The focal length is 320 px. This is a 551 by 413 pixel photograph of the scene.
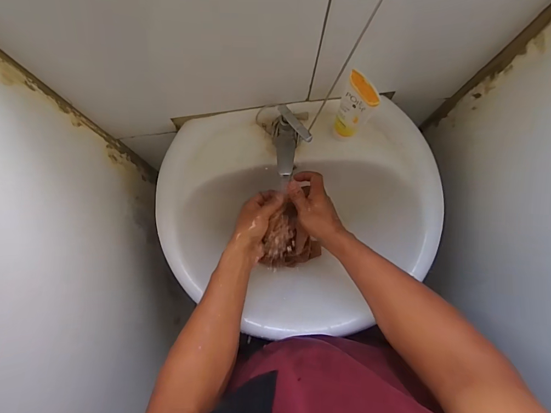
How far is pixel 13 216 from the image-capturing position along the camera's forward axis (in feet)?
1.106

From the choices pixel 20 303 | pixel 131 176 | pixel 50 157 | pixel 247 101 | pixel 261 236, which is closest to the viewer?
pixel 20 303

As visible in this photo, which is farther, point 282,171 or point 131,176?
point 131,176

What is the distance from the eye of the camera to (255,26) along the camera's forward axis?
50.9cm

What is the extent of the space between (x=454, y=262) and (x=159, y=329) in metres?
0.596

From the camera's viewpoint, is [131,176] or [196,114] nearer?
[196,114]

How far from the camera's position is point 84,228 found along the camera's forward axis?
478mm

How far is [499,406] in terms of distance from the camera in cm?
27.6

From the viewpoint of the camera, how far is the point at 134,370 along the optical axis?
0.534 meters

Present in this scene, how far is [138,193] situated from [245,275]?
33.9 centimetres

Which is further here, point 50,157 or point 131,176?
point 131,176

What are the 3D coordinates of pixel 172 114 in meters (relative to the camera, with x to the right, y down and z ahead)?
(-0.185, -0.164, 0.566)

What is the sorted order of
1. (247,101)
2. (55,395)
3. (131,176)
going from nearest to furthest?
(55,395) → (247,101) → (131,176)

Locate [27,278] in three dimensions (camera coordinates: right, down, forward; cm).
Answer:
(-28.5, 8.2, 35.0)

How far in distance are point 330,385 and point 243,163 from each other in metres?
0.372

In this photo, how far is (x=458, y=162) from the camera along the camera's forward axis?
620 mm

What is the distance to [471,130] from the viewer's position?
577 millimetres

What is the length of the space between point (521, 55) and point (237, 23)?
39.7 cm

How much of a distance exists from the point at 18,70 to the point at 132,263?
38.4 centimetres

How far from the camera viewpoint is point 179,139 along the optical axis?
557mm

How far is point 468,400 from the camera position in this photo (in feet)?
0.952

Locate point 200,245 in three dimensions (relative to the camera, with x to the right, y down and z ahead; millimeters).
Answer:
(-131, 67, 553)

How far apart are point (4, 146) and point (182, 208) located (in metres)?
0.264
